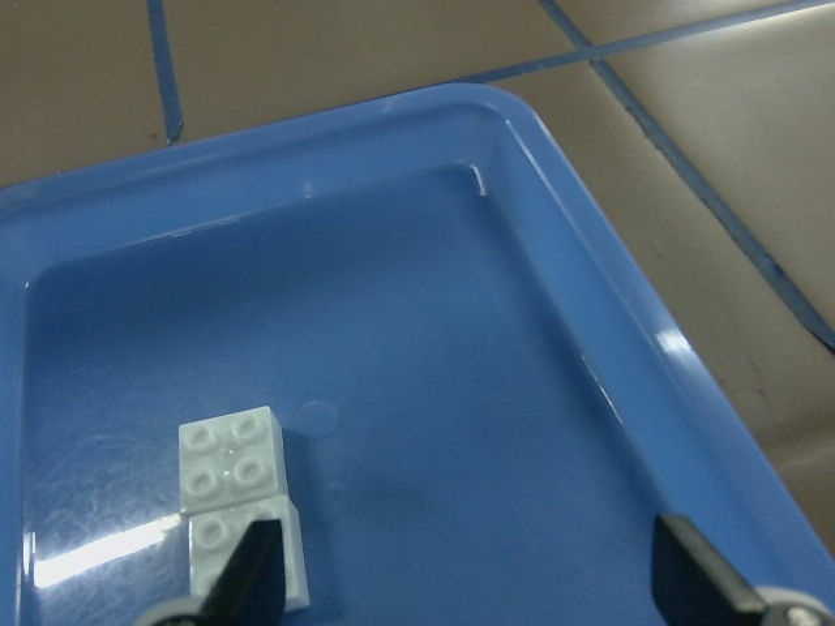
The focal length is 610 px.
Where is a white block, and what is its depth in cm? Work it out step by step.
Location: (230, 453)
Endpoints: (181, 470), (282, 449)
Span in pixels = √((282 − 181)² + (470 − 449)²) = 103 px
Real span ≈ 3.3 cm
Distance = focal length × real span / span in pixels = 610 × 3.3 / 103 = 19.5 cm
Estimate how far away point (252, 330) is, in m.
0.255
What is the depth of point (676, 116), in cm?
32.6
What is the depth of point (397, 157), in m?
0.297
